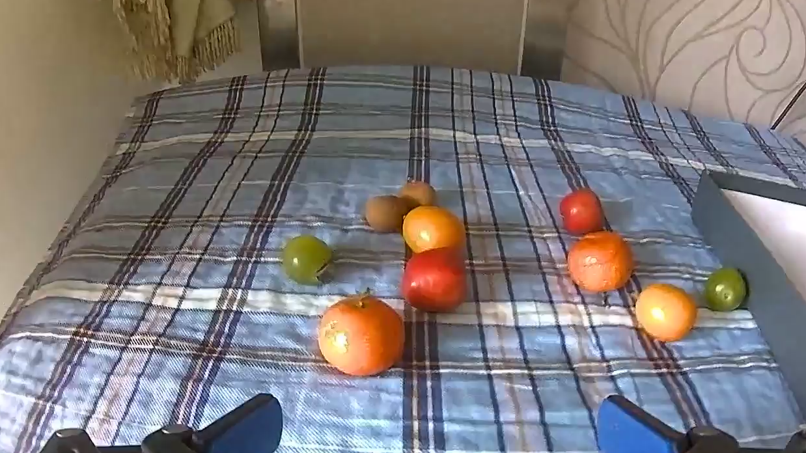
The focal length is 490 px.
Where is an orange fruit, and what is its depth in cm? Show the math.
Pixel: (361, 331)
Edge pixels: (318, 335), (403, 335)
Size in pixels = 403 - 318 = 85 px
Physical size ≈ 3.9 cm
Distance from the camera = focal length * physical size / size in pixels = 490 * 3.9 / 85 = 22.5 cm
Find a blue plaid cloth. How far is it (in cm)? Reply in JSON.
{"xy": [161, 310], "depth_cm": 24.6}
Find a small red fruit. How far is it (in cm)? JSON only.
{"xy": [581, 207], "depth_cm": 30.8}
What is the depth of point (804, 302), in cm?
21.2
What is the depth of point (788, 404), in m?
0.206
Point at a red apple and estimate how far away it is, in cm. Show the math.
Pixel: (433, 278)
Edge pixels: (402, 279), (466, 279)
Size in pixels = 466 - 402 = 64 px
Physical size ≈ 3.3 cm
Distance from the camera = focal length * physical size / size in pixels = 490 * 3.3 / 64 = 25.3 cm
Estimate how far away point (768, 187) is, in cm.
33.1
